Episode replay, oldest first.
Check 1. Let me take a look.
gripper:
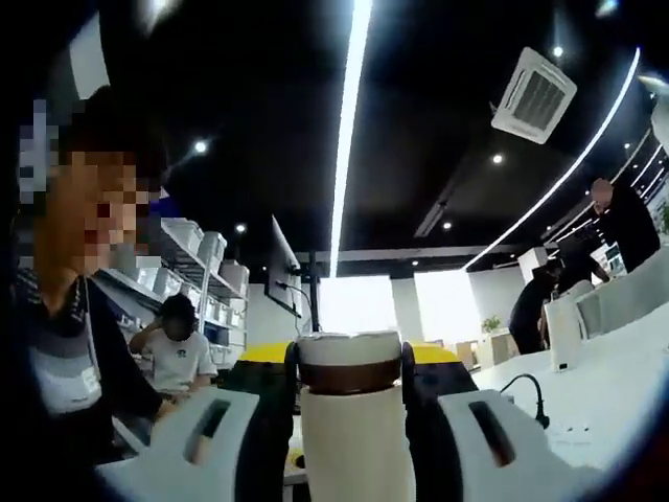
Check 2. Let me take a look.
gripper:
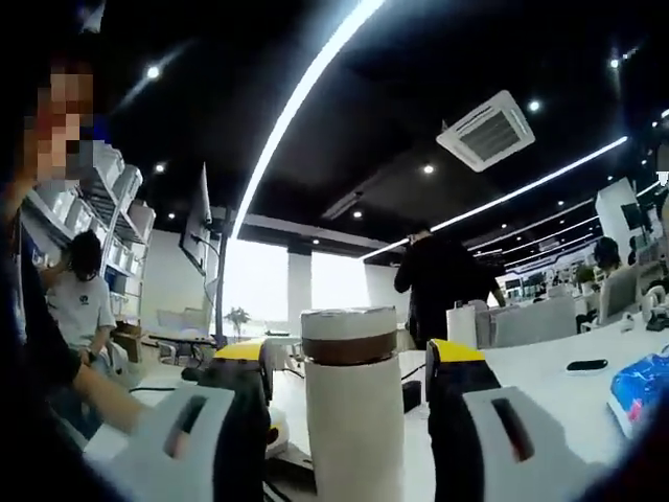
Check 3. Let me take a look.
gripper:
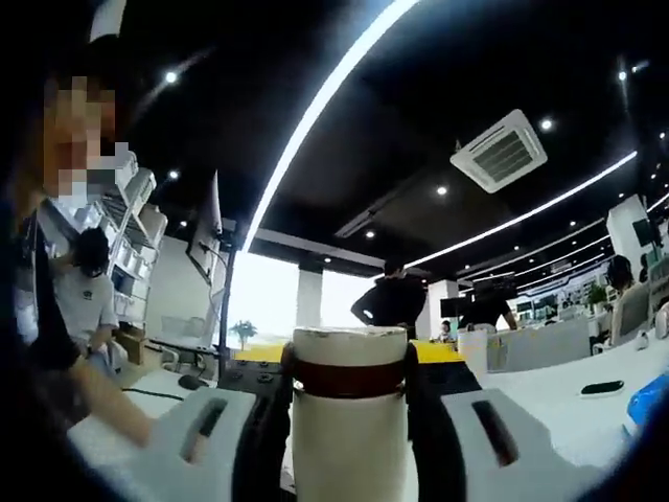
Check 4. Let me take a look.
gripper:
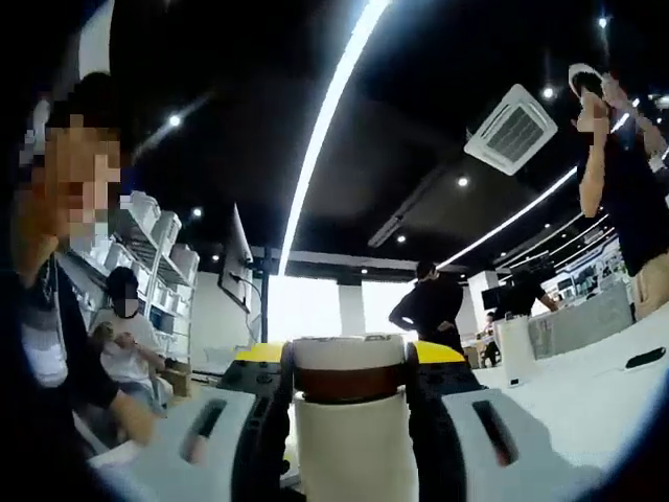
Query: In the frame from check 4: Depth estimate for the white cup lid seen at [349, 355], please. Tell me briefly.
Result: The white cup lid seen at [349, 355] sits about 0.3ft away.
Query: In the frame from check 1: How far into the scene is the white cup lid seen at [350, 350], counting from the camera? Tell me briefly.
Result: The white cup lid seen at [350, 350] sits about 0.3ft away.
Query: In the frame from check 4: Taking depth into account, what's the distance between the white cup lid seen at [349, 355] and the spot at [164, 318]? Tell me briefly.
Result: Just about 11.3ft.
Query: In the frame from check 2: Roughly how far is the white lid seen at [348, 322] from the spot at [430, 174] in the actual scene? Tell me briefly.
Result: About 10.9ft.
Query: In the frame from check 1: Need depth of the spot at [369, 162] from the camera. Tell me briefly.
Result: Roughly 8.2ft.
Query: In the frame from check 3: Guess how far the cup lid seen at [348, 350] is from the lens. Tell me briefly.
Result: Looks like 0.3ft.
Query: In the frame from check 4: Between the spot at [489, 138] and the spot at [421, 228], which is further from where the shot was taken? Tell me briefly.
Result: The spot at [421, 228] sits farther back.
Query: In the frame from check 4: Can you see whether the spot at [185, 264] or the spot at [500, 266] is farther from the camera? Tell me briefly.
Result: The spot at [500, 266] is the more distant one.
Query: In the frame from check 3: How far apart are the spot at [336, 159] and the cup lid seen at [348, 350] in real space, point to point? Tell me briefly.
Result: About 8.9ft, straight-line.
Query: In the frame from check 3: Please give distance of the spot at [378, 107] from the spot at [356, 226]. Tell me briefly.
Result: Estimated: 7.3ft.
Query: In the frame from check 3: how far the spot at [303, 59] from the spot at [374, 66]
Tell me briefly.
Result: Estimated: 2.1ft.
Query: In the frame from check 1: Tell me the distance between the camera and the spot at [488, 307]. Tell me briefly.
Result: Estimated at 14.5ft.
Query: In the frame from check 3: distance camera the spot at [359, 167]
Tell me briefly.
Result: 8.8ft.
